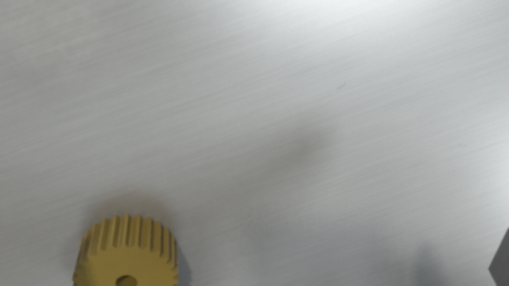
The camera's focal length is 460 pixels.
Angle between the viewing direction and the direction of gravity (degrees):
31 degrees
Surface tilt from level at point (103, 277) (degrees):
0 degrees
